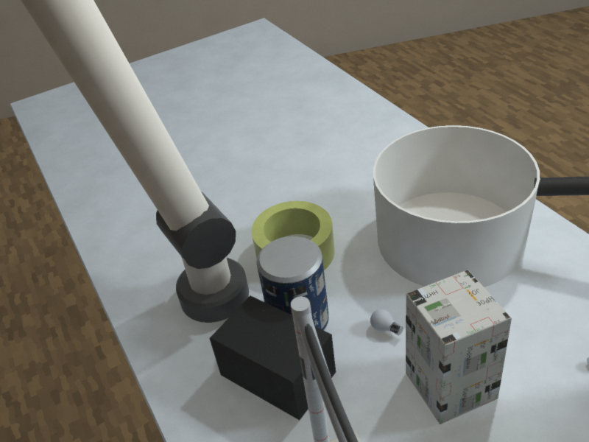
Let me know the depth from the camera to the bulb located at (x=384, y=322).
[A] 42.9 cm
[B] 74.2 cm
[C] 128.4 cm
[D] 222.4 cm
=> [B]
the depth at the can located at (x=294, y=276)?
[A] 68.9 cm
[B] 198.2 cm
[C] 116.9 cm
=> [A]
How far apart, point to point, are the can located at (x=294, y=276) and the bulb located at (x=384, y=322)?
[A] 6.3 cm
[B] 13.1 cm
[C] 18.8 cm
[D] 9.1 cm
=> [B]
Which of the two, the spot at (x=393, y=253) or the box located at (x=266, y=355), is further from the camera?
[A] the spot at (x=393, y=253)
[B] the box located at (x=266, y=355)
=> [A]
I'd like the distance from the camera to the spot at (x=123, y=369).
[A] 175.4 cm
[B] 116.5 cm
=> [A]
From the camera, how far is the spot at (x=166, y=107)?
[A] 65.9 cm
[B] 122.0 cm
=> [B]
